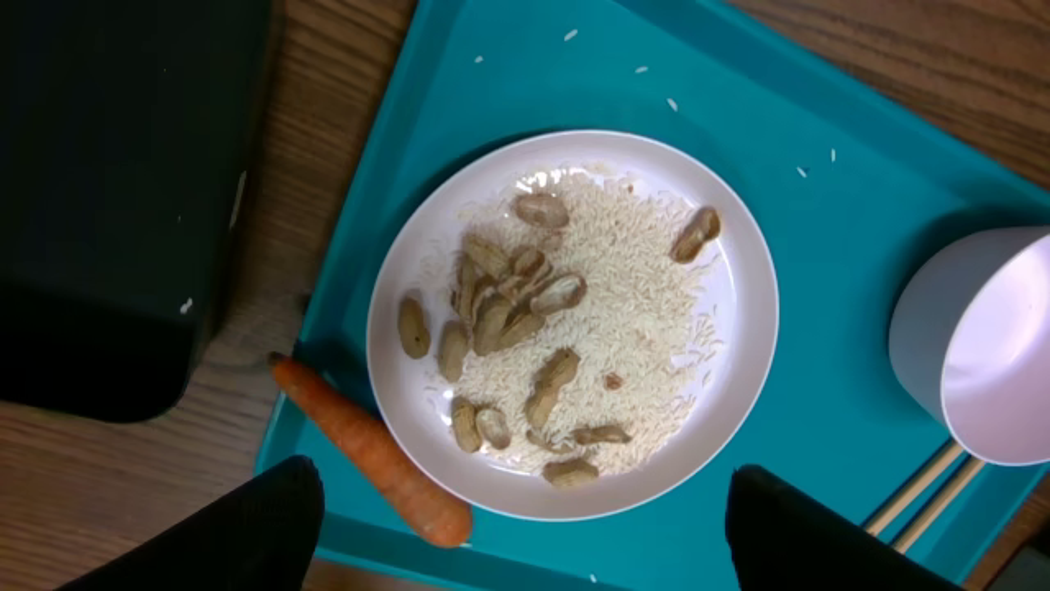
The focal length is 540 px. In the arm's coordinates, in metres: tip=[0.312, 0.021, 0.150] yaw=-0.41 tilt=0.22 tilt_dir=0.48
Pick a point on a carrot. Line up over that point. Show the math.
Carrot: pixel (432, 509)
Spot straight below the gripper: (479, 282)
Gap right in the picture ≈ -0.024 m
Gap up in the picture ≈ -0.104 m
Picture right, in the arm's axes = (cos(yaw), sin(yaw)) = (cos(-0.41), sin(-0.41)) = (0.917, -0.399)
Picture up, in the arm's axes = (-sin(yaw), cos(yaw)) = (0.399, 0.917)
Move = gap right · picture right + gap up · picture up = -0.024 · (0.917, -0.399) + (-0.104) · (0.399, 0.917) = (-0.064, -0.086) m
New position = tip + move = (0.312, 0.021) + (-0.064, -0.086) = (0.248, -0.065) m
Length of the move = √((-0.064)² + (-0.086)²) = 0.107 m
Already lined up (within 0.02 m)? 0.107 ≥ 0.02, so no
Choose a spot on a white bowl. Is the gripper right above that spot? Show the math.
White bowl: pixel (512, 493)
Spot straight below the gripper: (479, 282)
Gap right in the picture ≈ 0.014 m
Gap up in the picture ≈ -0.108 m
Picture right, in the arm's axes = (cos(yaw), sin(yaw)) = (cos(-0.41), sin(-0.41)) = (0.917, -0.399)
Picture up, in the arm's axes = (-sin(yaw), cos(yaw)) = (0.399, 0.917)
Move = gap right · picture right + gap up · picture up = 0.014 · (0.917, -0.399) + (-0.108) · (0.399, 0.917) = (-0.030, -0.105) m
New position = tip + move = (0.312, 0.021) + (-0.030, -0.105) = (0.282, -0.084) m
Length of the move = √((-0.030)² + (-0.105)²) = 0.109 m
Lined up (within 0.02 m)? 0.109 ≥ 0.02, so no
